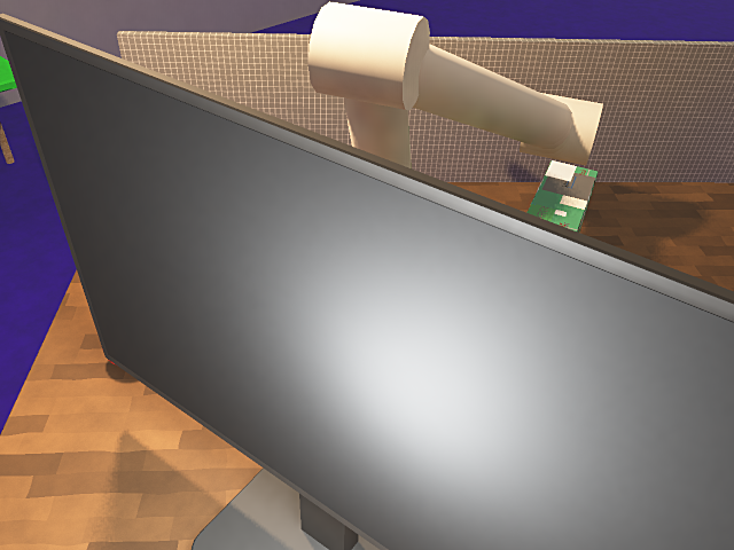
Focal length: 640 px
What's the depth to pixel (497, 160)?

Approximately 144.9 cm.

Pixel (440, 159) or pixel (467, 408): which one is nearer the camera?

I'd say pixel (467, 408).

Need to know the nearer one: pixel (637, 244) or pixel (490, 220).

That's pixel (490, 220).

